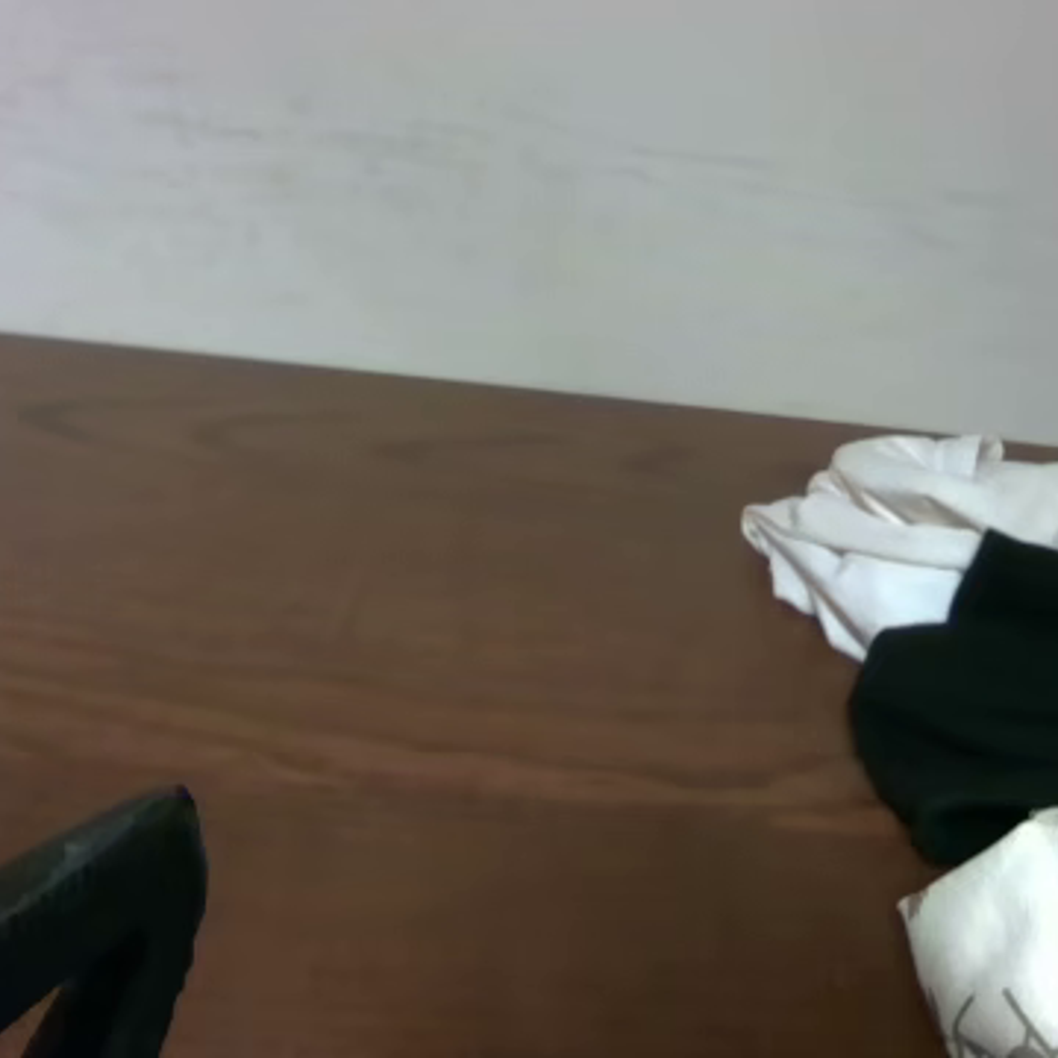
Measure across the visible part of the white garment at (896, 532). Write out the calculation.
True span ≈ 12.7 cm
Opposite edges: (773, 590), (1042, 464)
Span in pixels = √((1042 − 773)² + (590 − 464)²) = 297 px
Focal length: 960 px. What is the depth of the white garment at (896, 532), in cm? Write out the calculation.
Distance from the camera = focal length × true span / span in pixels = 960 × 12.7 / 297 = 41.1 cm
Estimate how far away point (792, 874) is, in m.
0.306
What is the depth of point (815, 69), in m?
0.515
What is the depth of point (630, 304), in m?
0.583
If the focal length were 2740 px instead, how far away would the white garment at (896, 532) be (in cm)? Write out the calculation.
Distance from the camera = focal length × true span / span in pixels = 2740 × 12.7 / 297 = 117.2 cm
